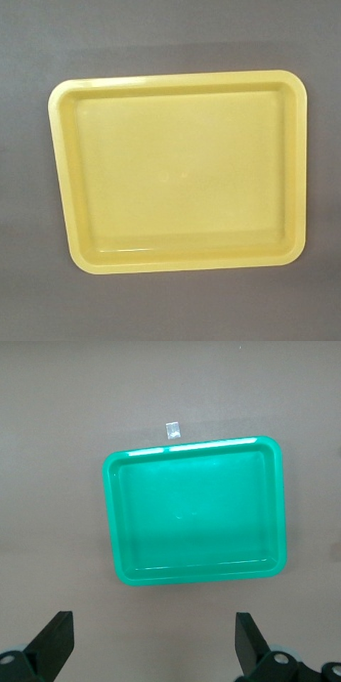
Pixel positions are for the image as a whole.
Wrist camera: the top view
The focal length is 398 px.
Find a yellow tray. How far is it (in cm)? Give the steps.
Location: (64, 178)
Opposite edges: (58, 178), (306, 166)
Apparent span = √((306 - 58)² + (178 - 166)²) = 248 px
Physical span ≈ 33.4 cm
Distance from the camera = focal length × physical span / apparent span = 398 × 33.4 / 248 = 53.6 cm
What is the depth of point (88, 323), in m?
0.617
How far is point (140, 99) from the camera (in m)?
0.530
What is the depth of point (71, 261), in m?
0.590
